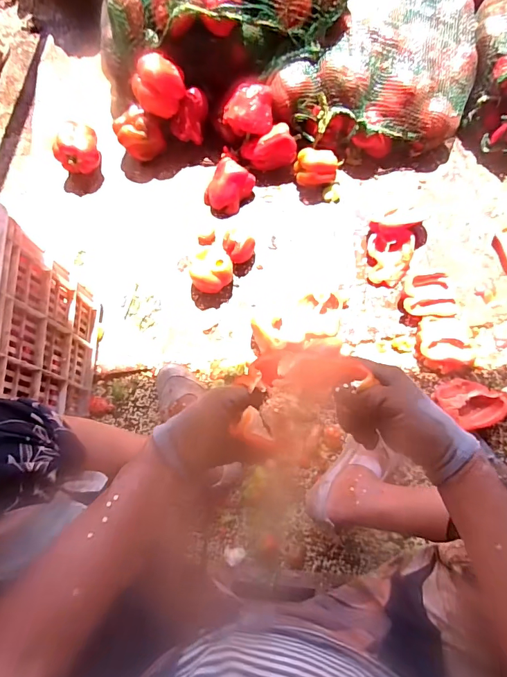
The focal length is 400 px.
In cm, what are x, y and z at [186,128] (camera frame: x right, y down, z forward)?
(-15.3, -47.9, 91.8)

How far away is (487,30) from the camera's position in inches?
34.14

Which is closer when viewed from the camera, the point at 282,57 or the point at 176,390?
the point at 176,390

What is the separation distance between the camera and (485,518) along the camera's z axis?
1.115ft

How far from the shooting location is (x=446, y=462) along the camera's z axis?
0.36 m

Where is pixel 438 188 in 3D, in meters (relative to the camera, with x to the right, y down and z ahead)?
(0.421, -0.342, 0.915)

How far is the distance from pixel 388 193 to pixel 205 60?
1.880 ft

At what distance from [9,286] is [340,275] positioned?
23.37 inches

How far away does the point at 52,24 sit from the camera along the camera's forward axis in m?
1.20

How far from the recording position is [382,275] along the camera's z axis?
831 millimetres

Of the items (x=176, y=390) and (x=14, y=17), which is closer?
(x=176, y=390)

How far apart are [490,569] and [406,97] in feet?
2.89

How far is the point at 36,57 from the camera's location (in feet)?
3.74

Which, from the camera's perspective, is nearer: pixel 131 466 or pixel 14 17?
pixel 131 466

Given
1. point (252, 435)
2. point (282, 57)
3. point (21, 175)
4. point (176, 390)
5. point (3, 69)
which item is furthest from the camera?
point (3, 69)

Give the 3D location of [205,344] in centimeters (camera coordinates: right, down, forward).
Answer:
(-9.7, 1.2, 80.8)

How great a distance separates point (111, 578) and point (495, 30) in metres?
1.19

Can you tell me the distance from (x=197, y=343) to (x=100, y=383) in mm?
205

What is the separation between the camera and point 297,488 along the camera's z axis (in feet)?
2.33

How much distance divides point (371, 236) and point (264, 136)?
1.053 feet

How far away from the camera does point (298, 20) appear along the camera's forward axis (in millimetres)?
828

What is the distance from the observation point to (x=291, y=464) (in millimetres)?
722

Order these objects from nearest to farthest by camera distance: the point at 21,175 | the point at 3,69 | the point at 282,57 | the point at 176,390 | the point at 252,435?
the point at 252,435 < the point at 176,390 < the point at 282,57 < the point at 21,175 < the point at 3,69
